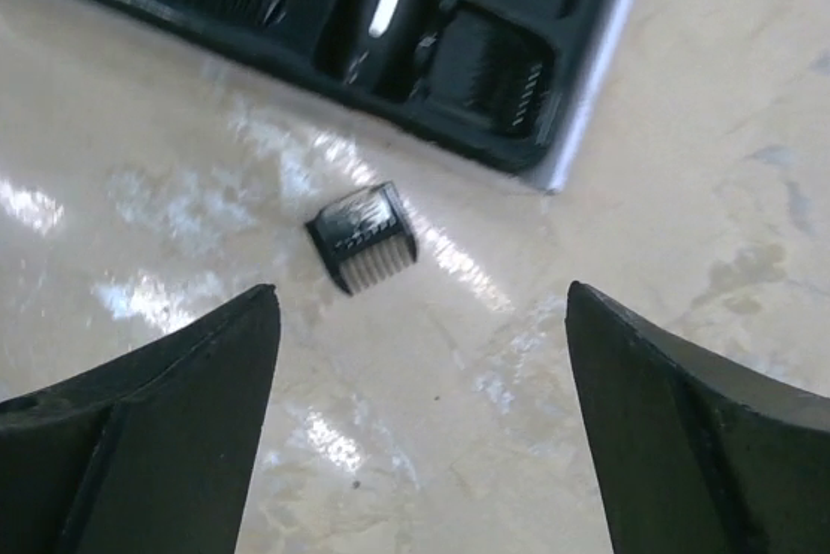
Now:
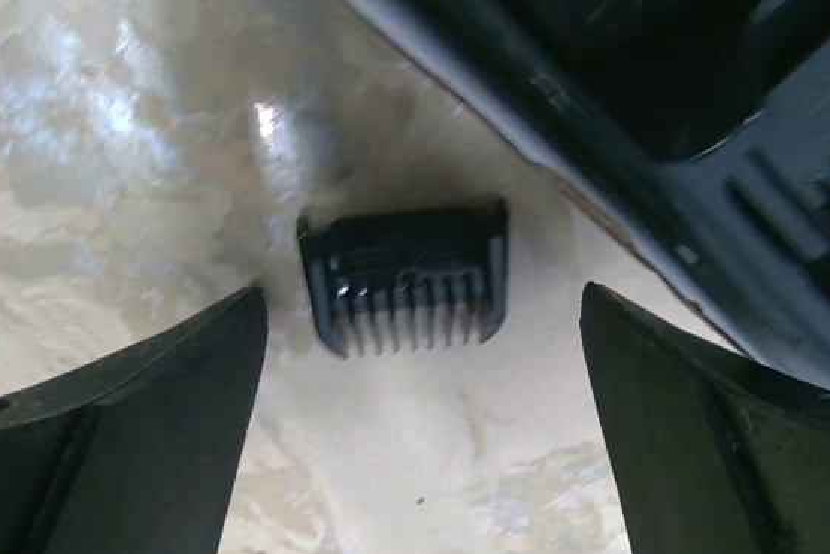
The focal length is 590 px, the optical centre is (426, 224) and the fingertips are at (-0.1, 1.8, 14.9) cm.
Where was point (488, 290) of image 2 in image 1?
[399, 224]
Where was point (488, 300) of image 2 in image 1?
[402, 230]
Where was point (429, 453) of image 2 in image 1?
[425, 355]
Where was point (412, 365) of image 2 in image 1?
[389, 290]
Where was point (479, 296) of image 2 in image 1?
[397, 228]
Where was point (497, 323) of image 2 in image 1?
[414, 243]
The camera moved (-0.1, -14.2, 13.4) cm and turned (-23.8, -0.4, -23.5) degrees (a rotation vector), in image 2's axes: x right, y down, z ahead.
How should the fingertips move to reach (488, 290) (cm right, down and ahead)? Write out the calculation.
Same point in image 1: (399, 224)
Lens distortion: small
Without the rotation = (399, 224) rotated by (23.8, 0.4, 23.5) degrees = (457, -40)
Parallax in y = -40 − 290 = -330 px
Pixels from centre = -40 − 224 = -264 px
Depth = (focal length × move down − pixels from centre × move ahead) / parallax = (590 × (-14.2) − (-264) × 13.4) / (-330) = (-8378 − (-3537.6)) / (-330) = -4840.4 / (-330) = 14.7 cm
Right of the camera = (x − centre x) × depth / focal length = (488 − 426) × 14.7 / 590 = 1.5 cm
Down from the camera = (y − centre y) × depth / focal length = (290 − 224) × 14.7 / 590 = 1.6 cm
Offset = (right, down, depth) − fingertips = (1.5, 1.6, 14.7) − (-0.1, 1.8, 14.9) = (1.6, -0.2, -0.2) cm
Is that point where the fingertips would close? yes
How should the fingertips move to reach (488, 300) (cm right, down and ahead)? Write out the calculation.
Same point in image 1: (402, 230)
Lens distortion: small
Without the rotation = (402, 230) rotated by (23.8, 0.4, 23.5) degrees = (457, -32)
Parallax in y = -32 − 300 = -332 px
Pixels from centre = -32 − 224 = -256 px
Depth = (focal length × move down − pixels from centre × move ahead) / parallax = (590 × (-14.2) − (-256) × 13.4) / (-332) = (-8378 − (-3430.4)) / (-332) = -4947.6 / (-332) = 14.9 cm
Right of the camera = (x − centre x) × depth / focal length = (488 − 426) × 14.9 / 590 = 1.6 cm
Down from the camera = (y − centre y) × depth / focal length = (300 − 224) × 14.9 / 590 = 1.9 cm
Offset = (right, down, depth) − fingertips = (1.6, 1.9, 14.9) − (-0.1, 1.8, 14.9) = (1.7, 0.1, 0.0) cm
Is that point where the fingertips would close? yes
